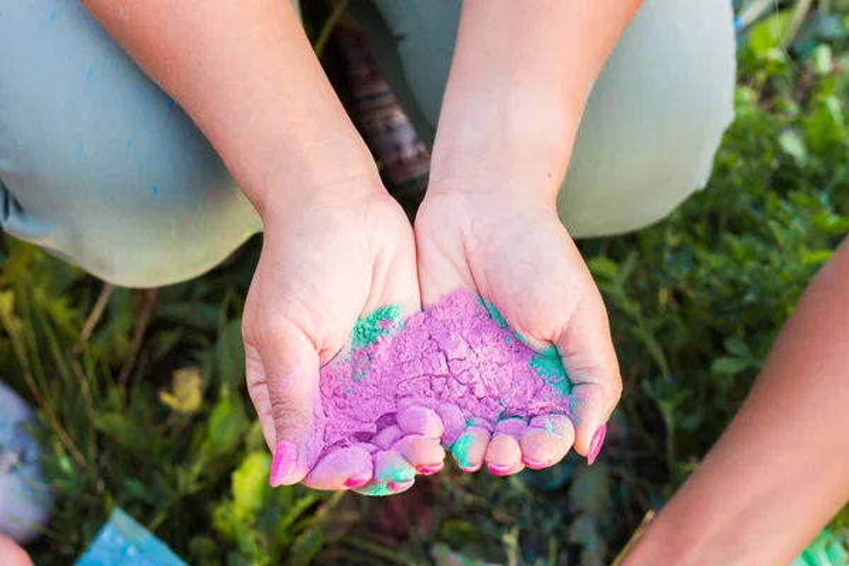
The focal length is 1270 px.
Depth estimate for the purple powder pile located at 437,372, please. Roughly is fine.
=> approximately 561 millimeters
